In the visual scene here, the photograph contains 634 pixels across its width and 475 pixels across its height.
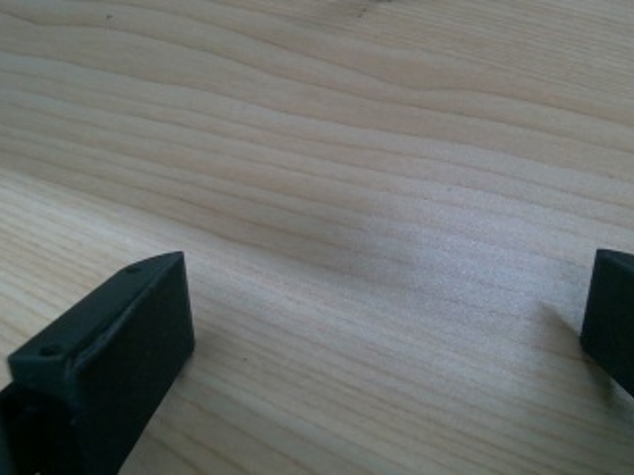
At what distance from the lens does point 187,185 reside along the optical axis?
11.1 cm

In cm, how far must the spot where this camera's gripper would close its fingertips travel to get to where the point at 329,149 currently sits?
3.5

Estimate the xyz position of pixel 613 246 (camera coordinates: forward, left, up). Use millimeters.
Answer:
(98, -71, -2)

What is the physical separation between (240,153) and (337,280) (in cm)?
4.4

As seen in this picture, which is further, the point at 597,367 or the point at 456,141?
the point at 456,141

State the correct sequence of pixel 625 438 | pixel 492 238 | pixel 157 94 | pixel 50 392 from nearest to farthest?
pixel 50 392, pixel 625 438, pixel 492 238, pixel 157 94

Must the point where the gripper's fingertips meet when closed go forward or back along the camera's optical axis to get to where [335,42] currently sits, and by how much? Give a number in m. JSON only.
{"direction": "forward", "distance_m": 0.021}

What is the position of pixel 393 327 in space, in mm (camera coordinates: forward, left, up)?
(92, -17, -19)

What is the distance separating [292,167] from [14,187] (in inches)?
2.76

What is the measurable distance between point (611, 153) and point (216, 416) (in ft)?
0.38

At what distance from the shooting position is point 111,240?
10.5 centimetres

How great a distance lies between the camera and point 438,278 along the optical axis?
0.316ft

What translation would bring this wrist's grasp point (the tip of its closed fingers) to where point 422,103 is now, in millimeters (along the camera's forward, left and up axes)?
(9, -14, 47)

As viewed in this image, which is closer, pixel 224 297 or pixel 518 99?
pixel 224 297

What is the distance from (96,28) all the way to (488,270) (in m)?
0.14

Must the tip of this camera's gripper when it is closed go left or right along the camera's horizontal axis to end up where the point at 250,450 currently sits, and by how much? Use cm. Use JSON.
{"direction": "left", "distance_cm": 2.9}

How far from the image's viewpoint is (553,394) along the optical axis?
84 millimetres

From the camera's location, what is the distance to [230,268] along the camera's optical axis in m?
0.10

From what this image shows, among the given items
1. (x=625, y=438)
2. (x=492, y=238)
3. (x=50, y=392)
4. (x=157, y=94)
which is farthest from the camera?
(x=157, y=94)

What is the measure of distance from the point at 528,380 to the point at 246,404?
5.7cm

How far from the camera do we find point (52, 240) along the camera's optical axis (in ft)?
0.35

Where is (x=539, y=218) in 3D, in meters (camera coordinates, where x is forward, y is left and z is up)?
(0.102, -0.055, 0.005)

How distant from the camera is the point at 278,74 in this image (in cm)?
12.8

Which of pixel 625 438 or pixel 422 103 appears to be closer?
pixel 625 438

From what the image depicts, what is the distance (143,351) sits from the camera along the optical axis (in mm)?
67

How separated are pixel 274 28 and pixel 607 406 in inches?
5.31

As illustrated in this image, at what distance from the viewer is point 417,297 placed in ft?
0.31
